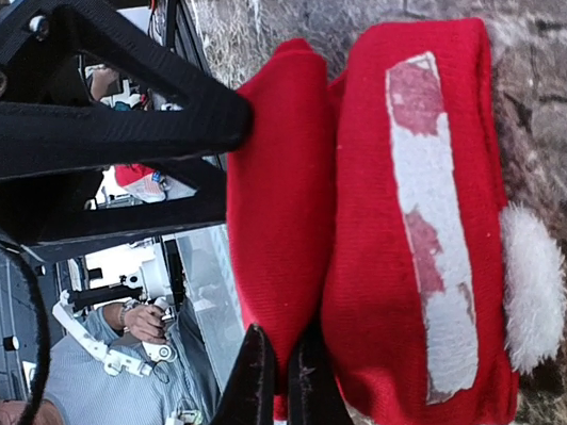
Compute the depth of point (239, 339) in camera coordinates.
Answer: 29.2cm
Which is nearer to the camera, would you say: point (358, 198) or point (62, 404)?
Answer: point (358, 198)
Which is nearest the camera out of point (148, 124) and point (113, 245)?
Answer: point (148, 124)
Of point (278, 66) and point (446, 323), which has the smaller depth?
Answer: point (446, 323)
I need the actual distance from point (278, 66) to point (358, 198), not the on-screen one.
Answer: 3.7cm
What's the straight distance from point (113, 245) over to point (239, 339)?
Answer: 20.2cm
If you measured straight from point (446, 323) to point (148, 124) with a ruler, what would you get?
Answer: 7.2cm
